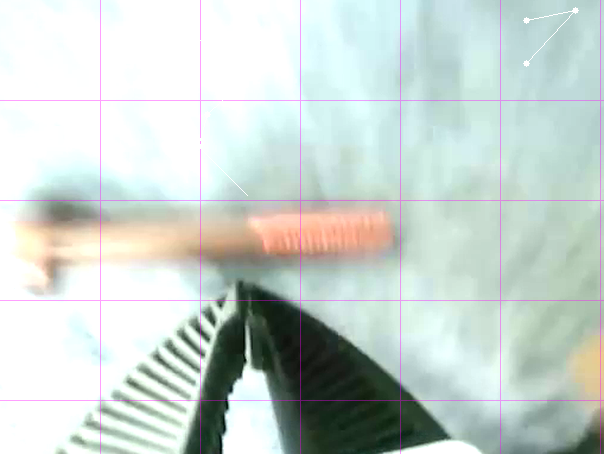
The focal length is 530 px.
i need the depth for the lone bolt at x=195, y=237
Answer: Roughly 12.3 cm
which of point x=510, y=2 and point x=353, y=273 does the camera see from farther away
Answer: Point x=353, y=273
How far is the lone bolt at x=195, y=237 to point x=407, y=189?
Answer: Roughly 5.1 cm
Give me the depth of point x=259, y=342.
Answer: Roughly 11.3 cm
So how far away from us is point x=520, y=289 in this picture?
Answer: Roughly 13.1 cm
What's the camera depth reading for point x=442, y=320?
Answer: Roughly 13.5 cm
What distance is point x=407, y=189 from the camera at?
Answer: Roughly 12.6 cm
